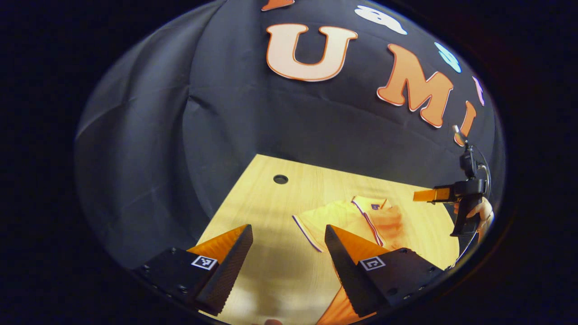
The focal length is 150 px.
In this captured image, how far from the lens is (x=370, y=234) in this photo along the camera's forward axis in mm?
340

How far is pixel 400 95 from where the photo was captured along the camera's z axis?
342 millimetres

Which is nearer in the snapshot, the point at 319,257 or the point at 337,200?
the point at 319,257

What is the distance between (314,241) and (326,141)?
41.4 cm

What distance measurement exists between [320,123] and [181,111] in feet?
1.825

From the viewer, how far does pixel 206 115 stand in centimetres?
47.1

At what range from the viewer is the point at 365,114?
44.2 centimetres

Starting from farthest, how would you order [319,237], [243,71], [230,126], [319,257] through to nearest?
1. [230,126]
2. [243,71]
3. [319,237]
4. [319,257]

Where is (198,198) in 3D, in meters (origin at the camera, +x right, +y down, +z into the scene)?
(-0.497, 0.199, 0.651)

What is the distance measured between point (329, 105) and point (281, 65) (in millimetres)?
248

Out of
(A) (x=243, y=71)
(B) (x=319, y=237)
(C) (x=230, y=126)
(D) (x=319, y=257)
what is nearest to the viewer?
(D) (x=319, y=257)

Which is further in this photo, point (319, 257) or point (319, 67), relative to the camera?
point (319, 67)

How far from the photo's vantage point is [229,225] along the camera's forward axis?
12.67 inches

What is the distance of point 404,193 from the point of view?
0.521 meters

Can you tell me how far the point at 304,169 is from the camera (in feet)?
1.989

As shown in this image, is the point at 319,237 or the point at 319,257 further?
the point at 319,237

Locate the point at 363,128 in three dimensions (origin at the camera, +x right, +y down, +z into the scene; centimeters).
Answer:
(28.0, -16.2, 47.9)

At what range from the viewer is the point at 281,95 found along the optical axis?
1.583 ft

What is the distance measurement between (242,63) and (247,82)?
9.5cm

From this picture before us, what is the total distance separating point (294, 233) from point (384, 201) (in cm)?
37.9

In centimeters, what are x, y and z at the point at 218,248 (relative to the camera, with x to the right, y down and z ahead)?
(-5.8, 7.6, 8.8)

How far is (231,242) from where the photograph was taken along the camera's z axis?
101 mm

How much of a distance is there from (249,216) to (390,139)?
602 millimetres
